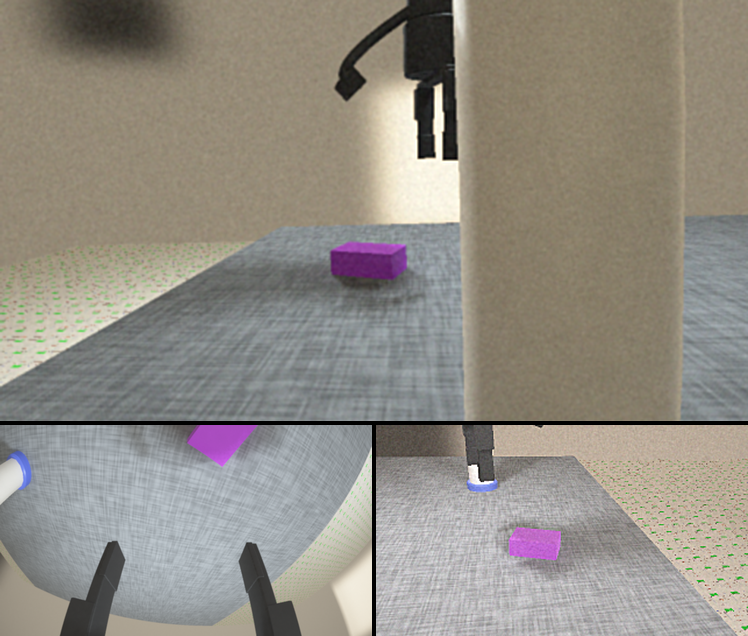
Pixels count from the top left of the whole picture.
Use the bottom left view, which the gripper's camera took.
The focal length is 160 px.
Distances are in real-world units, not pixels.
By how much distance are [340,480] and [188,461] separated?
1.145ft

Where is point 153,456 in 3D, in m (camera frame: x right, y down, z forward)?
(-0.049, -0.111, 0.213)

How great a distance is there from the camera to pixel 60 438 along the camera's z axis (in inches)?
6.72

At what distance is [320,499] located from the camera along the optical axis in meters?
0.254

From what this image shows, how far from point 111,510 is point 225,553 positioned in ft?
0.876

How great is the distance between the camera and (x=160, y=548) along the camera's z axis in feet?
1.134

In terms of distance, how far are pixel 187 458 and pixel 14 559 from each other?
0.945m

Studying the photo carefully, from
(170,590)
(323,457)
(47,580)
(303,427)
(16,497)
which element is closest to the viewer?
(303,427)

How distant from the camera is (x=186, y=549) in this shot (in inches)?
13.77

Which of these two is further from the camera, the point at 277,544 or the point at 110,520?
the point at 277,544

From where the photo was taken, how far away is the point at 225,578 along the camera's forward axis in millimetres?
438

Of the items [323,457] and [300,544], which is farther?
[300,544]

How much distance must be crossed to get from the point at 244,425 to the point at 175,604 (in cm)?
60.5

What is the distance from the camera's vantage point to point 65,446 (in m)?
0.182

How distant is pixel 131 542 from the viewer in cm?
33.4

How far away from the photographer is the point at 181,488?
0.821ft

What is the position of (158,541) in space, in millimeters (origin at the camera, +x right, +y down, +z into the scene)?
(-59, 25, 333)
